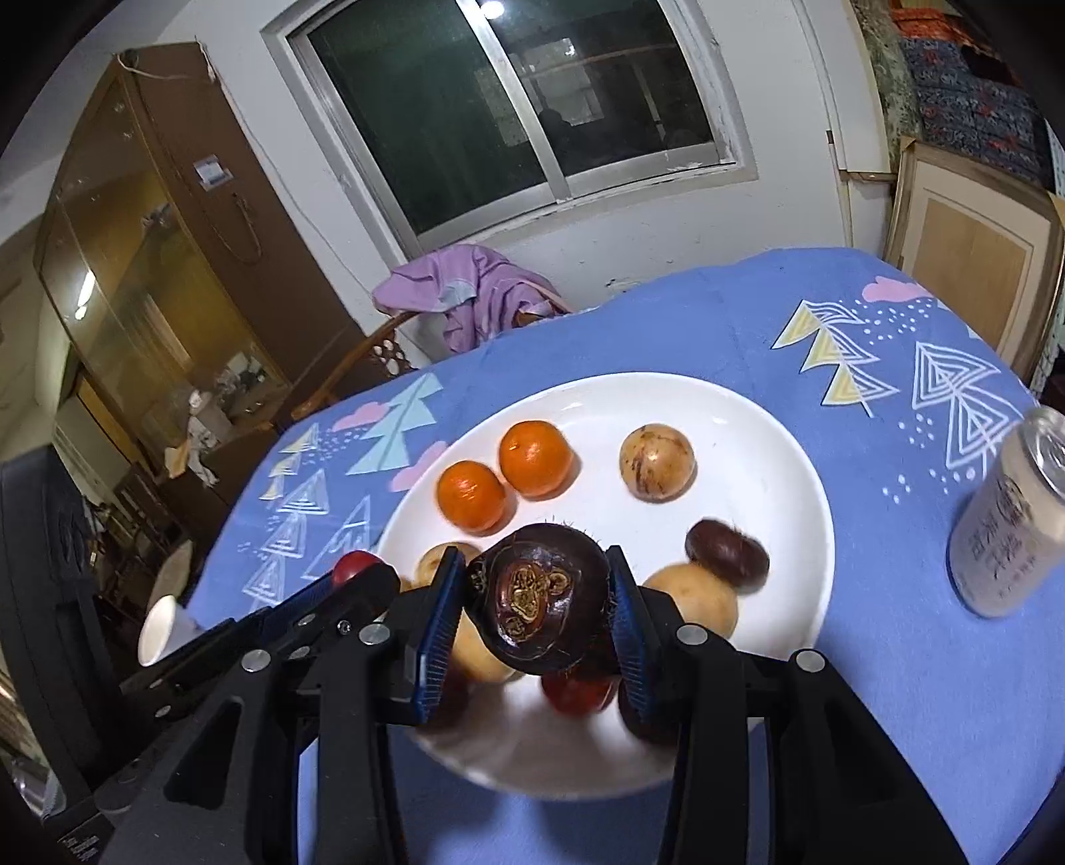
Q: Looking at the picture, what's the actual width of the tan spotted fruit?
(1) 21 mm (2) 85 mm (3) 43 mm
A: (3) 43 mm
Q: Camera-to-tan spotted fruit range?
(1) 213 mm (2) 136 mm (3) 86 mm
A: (1) 213 mm
